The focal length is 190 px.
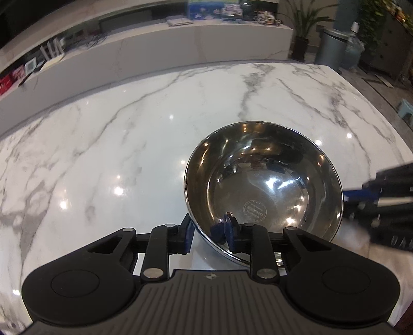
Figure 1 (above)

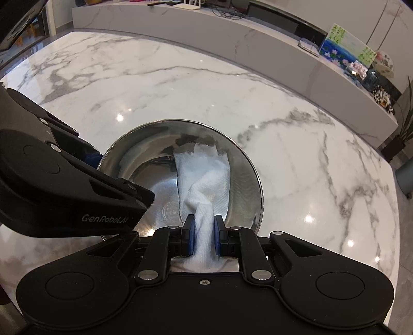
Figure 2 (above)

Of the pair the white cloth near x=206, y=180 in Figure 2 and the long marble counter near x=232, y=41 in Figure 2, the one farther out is the long marble counter.
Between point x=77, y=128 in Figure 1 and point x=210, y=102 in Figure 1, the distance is 24.0 centimetres.
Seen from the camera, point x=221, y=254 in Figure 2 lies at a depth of 10.0 centimetres.
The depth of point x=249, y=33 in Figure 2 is 100.5 centimetres.
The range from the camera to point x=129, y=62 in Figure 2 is 34.4 centimetres.
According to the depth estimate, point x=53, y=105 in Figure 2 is 25.2 centimetres from the camera.
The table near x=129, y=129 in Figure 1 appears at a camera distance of 27.1 centimetres.
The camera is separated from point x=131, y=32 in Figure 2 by 131.3 centimetres.
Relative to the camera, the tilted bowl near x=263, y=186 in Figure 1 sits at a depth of 17.4 centimetres.
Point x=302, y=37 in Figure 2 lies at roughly 108.8 centimetres from the camera.
